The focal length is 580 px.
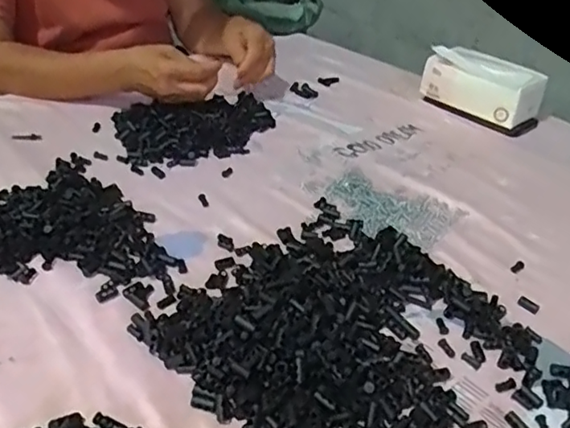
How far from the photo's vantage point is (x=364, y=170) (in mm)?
734

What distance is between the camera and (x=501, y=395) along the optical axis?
45.8cm

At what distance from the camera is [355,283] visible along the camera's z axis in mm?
534

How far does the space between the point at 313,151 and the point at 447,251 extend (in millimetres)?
239

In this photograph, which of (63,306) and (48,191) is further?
(48,191)

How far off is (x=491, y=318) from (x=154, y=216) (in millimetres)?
349

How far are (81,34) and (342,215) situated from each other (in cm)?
61.6

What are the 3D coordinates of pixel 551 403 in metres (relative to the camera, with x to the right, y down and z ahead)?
(0.208, 0.148, 0.454)

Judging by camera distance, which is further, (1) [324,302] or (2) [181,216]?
(2) [181,216]

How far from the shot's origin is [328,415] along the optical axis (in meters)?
0.417

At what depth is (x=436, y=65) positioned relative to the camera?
909mm

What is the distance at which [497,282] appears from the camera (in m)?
0.568

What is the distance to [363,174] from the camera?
28.42 inches

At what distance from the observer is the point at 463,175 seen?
0.746 m

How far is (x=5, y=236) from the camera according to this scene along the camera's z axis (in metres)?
0.547

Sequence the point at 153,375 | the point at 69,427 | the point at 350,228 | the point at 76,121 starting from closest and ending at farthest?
the point at 69,427, the point at 153,375, the point at 350,228, the point at 76,121

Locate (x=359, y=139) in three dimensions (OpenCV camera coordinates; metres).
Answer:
(0.105, -0.105, 0.820)

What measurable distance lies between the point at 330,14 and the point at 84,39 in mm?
629

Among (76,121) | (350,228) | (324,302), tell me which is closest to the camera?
(324,302)

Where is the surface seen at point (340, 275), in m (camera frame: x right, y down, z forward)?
(0.051, 0.057, 0.538)

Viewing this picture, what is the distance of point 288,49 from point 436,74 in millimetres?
311

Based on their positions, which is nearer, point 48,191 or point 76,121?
point 48,191

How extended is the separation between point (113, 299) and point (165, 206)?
15.5cm
